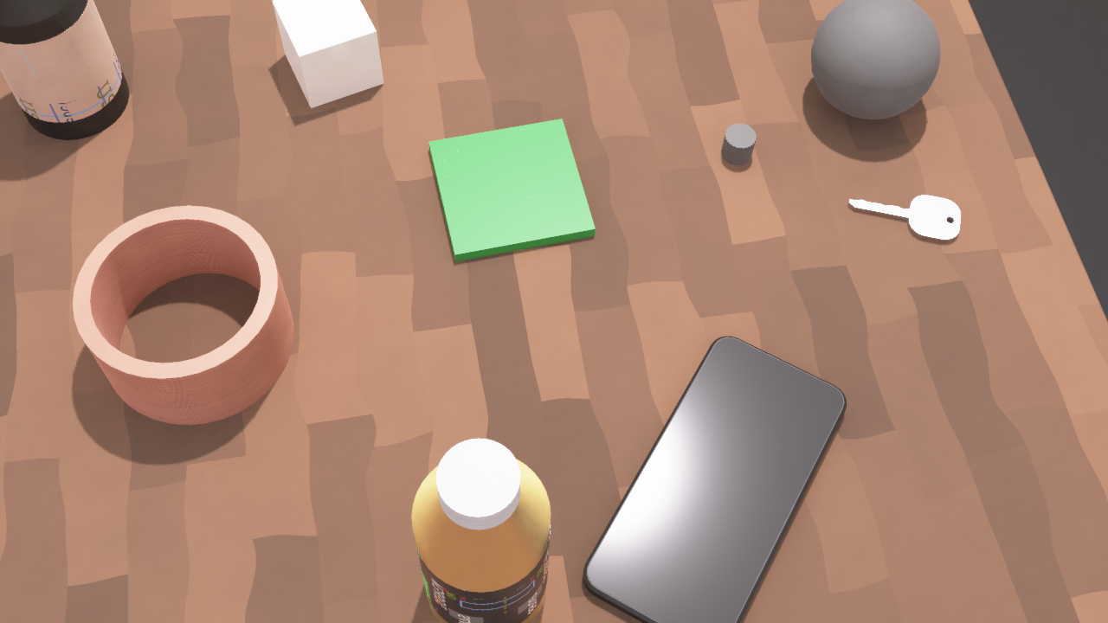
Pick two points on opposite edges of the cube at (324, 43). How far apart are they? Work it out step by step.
Physical size ≈ 5.0 cm
Edges: (286, 56), (373, 27)
Size in the image = sqrt((373 - 286)^2 + (56 - 27)^2) = 92 px
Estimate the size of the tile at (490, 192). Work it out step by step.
Physical size ≈ 7.3 cm
Edges: (442, 201), (579, 176)
Size in the image = sqrt((579 - 442)^2 + (201 - 176)^2) = 139 px
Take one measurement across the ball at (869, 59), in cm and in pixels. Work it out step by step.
Physical size ≈ 6.4 cm
Edges: (811, 59), (939, 59)
Size in the image = 939 - 811 = 128 px
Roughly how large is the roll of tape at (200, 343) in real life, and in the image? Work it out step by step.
Physical size ≈ 10.2 cm
Edges: (137, 217), (235, 413)
Size in the image = sqrt((235 - 137)^2 + (413 - 217)^2) = 219 px
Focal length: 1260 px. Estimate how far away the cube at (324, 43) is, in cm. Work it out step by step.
Depth = focal length * physical size / size in the image = 1260 * 5.0 / 92 = 68.5 cm
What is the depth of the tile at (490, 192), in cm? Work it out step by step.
Depth = focal length * physical size / size in the image = 1260 * 7.3 / 139 = 66.2 cm
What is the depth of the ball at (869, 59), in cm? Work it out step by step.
Depth = focal length * physical size / size in the image = 1260 * 6.4 / 128 = 63.0 cm
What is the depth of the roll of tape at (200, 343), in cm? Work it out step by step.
Depth = focal length * physical size / size in the image = 1260 * 10.2 / 219 = 58.7 cm
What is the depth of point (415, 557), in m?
0.558
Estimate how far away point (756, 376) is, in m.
0.597
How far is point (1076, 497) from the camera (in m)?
0.579
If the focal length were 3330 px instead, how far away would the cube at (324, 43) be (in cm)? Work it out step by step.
Depth = focal length * physical size / size in the image = 3330 * 5.0 / 92 = 181.0 cm
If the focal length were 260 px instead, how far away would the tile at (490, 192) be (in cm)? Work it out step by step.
Depth = focal length * physical size / size in the image = 260 * 7.3 / 139 = 13.7 cm
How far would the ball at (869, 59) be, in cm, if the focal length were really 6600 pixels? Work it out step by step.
Depth = focal length * physical size / size in the image = 6600 * 6.4 / 128 = 330.0 cm
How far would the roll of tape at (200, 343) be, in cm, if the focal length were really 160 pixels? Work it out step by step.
Depth = focal length * physical size / size in the image = 160 * 10.2 / 219 = 7.5 cm
